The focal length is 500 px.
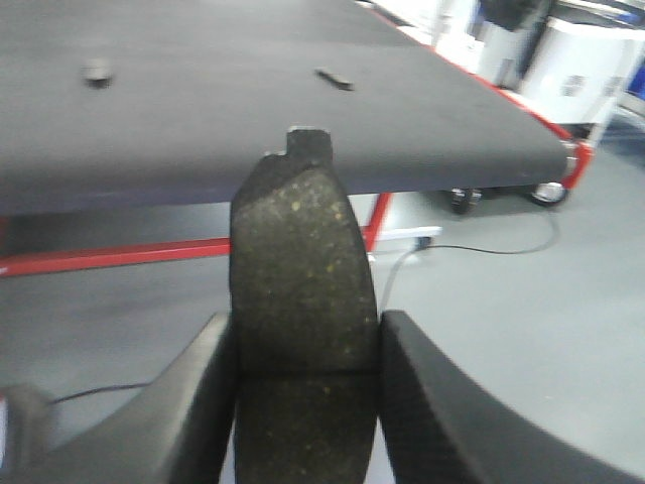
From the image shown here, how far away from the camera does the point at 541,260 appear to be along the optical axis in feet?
7.533

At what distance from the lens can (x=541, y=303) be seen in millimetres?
2045

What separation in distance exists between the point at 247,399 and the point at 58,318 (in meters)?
1.622

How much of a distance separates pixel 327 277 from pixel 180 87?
0.865 m

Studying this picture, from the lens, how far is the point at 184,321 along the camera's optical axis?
5.264ft

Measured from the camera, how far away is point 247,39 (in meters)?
1.206

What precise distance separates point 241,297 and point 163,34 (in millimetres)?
1143

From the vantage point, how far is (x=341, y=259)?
0.383ft

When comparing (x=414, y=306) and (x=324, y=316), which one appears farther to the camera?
(x=414, y=306)

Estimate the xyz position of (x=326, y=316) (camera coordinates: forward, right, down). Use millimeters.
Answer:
(114, 4, 22)

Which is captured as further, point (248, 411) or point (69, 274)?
point (69, 274)

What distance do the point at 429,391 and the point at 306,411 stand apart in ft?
0.127

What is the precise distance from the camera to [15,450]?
1.133m

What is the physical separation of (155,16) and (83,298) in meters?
0.910

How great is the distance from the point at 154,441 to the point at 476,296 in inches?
81.48

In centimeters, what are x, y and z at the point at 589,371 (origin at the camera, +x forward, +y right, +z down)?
(175.6, 98.0, 53.2)

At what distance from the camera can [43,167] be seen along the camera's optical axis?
65.3cm

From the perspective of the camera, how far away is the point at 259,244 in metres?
0.117

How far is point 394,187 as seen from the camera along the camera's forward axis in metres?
0.862

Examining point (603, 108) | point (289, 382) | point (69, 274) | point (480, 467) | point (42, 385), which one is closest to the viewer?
point (480, 467)

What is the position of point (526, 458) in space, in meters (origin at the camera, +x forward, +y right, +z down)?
(0.066, 0.029, 0.032)

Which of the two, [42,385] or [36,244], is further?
[36,244]

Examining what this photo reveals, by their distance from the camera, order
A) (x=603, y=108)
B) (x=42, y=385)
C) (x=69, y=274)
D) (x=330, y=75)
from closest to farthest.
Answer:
(x=330, y=75) < (x=42, y=385) < (x=69, y=274) < (x=603, y=108)
